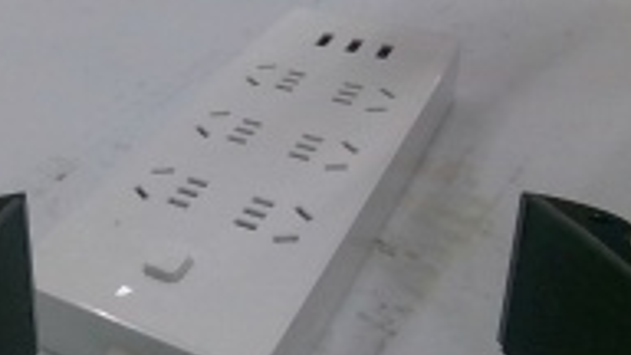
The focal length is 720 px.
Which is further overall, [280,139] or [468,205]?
[468,205]

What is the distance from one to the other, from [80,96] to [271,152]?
136mm

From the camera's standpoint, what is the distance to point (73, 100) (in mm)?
346

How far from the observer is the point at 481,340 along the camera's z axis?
0.770 ft

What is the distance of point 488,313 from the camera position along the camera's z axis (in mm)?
244

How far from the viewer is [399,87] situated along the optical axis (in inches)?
11.96

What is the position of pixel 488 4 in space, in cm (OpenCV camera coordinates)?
(9.8, -10.0, 44.5)

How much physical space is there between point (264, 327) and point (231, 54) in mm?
223

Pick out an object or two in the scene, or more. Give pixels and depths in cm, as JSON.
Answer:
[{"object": "white power strip", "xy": [284, 192], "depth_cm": 24.4}]

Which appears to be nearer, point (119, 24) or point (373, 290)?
point (373, 290)

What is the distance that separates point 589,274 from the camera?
0.096m

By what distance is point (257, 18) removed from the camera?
1.398ft

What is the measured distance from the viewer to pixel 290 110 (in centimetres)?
28.7

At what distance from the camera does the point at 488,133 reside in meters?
0.334

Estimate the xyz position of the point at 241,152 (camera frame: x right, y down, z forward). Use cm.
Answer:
(-2.8, -0.9, 26.2)

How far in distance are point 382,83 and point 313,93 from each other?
3.0 centimetres

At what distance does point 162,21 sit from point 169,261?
245 millimetres

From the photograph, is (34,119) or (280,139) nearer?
(280,139)
